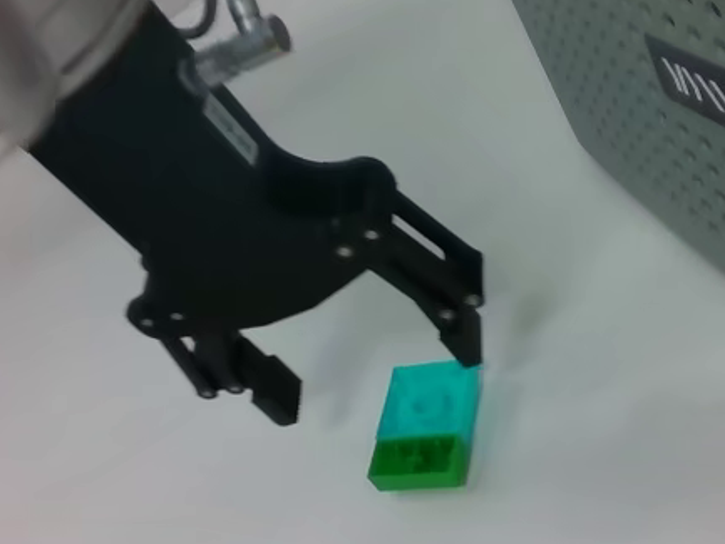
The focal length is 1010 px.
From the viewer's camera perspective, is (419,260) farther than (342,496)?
No

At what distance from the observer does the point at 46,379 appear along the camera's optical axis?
510mm

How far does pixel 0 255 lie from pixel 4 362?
0.104 meters

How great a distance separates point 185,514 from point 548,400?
5.92 inches

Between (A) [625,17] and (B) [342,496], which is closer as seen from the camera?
(A) [625,17]

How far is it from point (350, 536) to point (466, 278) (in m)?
0.100

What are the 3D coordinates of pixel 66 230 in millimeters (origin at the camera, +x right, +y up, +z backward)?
(-172, 24, -602)

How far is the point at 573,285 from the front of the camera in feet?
1.244

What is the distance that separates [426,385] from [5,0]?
0.197 meters

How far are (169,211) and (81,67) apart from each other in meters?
0.049

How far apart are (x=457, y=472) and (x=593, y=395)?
53mm

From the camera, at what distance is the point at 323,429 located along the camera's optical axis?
0.393 metres

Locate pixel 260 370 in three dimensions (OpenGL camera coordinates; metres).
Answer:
(-0.036, -0.035, -0.360)

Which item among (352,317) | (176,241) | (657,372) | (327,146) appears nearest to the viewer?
(176,241)

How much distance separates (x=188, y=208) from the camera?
0.280 metres

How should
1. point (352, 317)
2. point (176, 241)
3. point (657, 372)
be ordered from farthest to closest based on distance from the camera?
point (352, 317), point (657, 372), point (176, 241)

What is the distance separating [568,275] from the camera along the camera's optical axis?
384 millimetres

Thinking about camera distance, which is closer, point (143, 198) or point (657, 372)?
point (143, 198)

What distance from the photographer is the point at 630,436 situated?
32.4 cm

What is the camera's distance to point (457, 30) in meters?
0.541

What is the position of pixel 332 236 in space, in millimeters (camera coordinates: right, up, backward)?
(-9, 10, -291)

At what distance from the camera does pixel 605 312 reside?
1.190 ft

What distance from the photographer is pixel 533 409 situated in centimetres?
35.0
